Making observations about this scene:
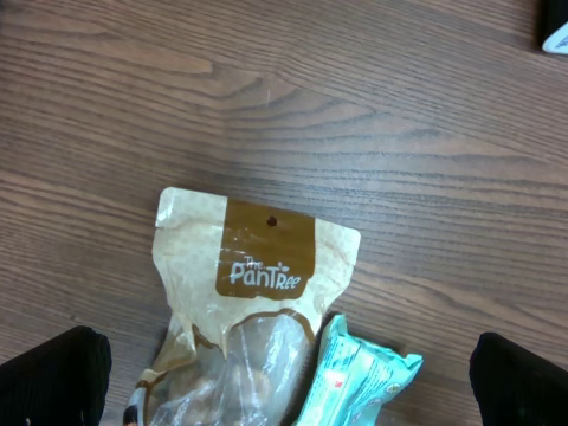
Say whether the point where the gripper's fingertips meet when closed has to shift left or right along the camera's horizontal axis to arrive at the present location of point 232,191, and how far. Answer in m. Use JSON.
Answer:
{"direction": "left", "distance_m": 0.040}

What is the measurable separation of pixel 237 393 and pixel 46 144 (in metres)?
0.232

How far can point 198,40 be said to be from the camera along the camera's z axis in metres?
0.295

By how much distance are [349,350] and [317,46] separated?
23.2 centimetres

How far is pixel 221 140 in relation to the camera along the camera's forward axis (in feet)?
0.978

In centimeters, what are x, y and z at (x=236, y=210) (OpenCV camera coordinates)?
(-3.3, -0.2, 26.3)

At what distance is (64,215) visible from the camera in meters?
0.294

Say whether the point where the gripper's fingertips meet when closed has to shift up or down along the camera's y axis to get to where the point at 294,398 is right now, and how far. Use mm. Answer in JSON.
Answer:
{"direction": "down", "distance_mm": 108}

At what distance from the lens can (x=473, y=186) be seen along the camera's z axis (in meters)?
0.311

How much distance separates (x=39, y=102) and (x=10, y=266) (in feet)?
0.419

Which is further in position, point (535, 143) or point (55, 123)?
point (535, 143)

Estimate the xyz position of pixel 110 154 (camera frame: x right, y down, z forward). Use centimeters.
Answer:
(-13.3, -4.5, 29.4)

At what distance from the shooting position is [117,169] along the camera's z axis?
295 mm

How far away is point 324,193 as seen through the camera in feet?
0.998

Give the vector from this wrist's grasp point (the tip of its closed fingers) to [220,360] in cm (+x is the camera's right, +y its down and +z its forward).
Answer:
(-4.3, 6.8, 17.0)

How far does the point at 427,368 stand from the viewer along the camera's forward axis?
0.315 meters

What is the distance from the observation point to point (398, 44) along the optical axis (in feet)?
0.994

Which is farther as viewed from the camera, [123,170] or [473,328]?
[473,328]

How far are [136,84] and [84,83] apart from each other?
1.53 inches

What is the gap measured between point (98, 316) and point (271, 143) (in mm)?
190

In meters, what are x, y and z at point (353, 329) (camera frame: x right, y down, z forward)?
(0.056, 0.094, 0.310)

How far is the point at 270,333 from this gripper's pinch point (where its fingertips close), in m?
0.182

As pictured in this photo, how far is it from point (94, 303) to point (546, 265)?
0.368m

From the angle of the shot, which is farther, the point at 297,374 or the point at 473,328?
the point at 473,328

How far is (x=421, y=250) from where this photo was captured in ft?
1.018
